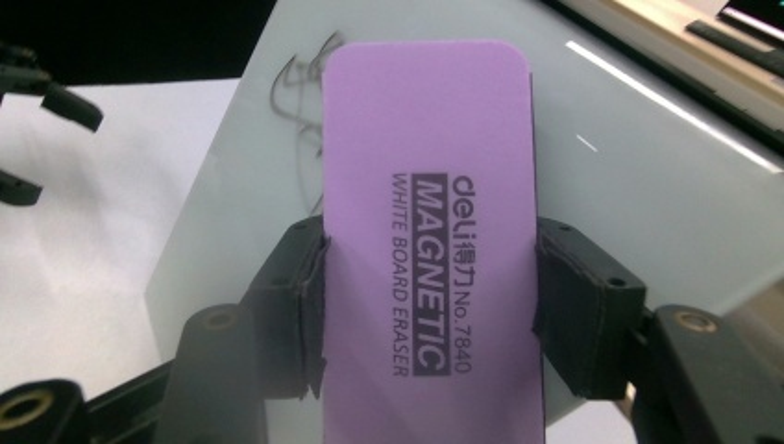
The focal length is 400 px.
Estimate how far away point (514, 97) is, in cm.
8.7
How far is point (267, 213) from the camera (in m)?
0.196
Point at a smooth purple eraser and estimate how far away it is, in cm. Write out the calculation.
Position in the image: (433, 372)
Endpoints: (331, 242), (533, 242)
Apparent size = 533 − 331 = 202 px
Real size ≈ 4.4 cm
Depth = focal length × real size ÷ apparent size = 400 × 4.4 ÷ 202 = 8.7 cm
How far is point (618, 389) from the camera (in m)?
0.071
